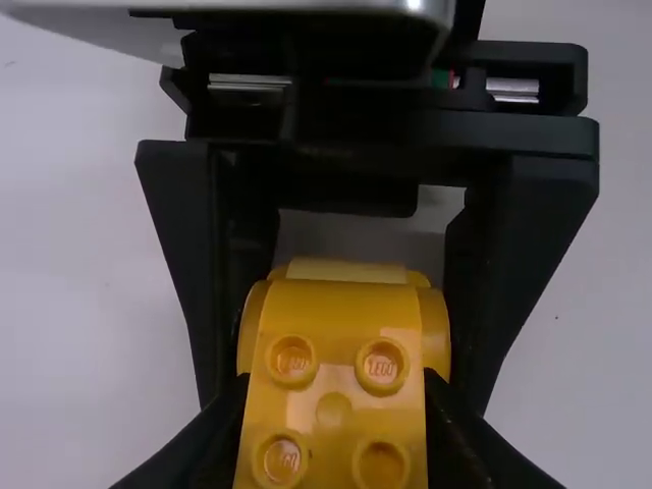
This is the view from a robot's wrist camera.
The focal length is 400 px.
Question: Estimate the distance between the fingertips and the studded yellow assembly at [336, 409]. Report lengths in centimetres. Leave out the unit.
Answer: 1.7

